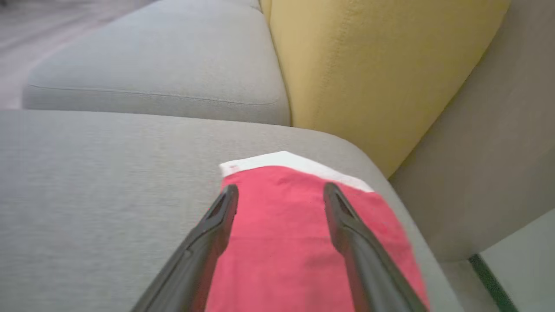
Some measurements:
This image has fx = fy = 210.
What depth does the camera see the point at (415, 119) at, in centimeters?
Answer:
44.0 centimeters
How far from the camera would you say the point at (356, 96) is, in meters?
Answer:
0.405 meters
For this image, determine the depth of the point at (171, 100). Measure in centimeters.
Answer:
42.6 centimeters
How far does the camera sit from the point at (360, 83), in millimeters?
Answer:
387 millimeters
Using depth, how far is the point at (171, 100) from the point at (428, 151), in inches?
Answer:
23.8 inches
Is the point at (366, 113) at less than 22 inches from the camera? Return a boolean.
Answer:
True
